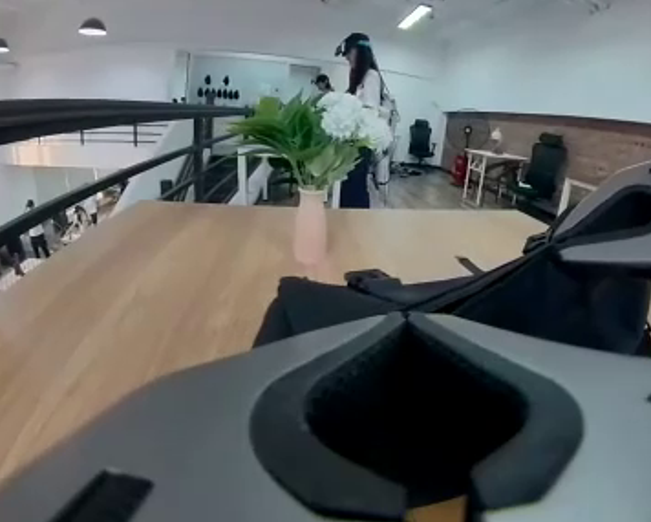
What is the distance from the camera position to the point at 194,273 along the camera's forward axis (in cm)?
45.0

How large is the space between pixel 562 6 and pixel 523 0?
66.4 cm

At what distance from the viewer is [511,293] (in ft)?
0.527

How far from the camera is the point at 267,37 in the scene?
436.3cm

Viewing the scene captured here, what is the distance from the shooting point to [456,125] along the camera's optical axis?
4.536 metres

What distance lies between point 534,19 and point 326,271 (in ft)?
14.896

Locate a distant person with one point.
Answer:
[362, 90]

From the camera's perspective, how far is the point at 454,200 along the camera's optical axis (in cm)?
352.5

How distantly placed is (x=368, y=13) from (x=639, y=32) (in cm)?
480.7

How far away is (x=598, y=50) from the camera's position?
143.4 cm

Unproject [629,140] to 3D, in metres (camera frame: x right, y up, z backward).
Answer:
(3.023, 1.020, -1.509)

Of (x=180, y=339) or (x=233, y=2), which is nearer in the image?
(x=180, y=339)

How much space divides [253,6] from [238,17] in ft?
1.189

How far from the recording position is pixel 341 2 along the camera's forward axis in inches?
155.07

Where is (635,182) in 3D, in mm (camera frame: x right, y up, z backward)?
(219, 41, -114)

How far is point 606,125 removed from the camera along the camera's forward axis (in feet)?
5.651

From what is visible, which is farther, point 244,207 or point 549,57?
point 549,57

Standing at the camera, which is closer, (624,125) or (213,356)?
(213,356)
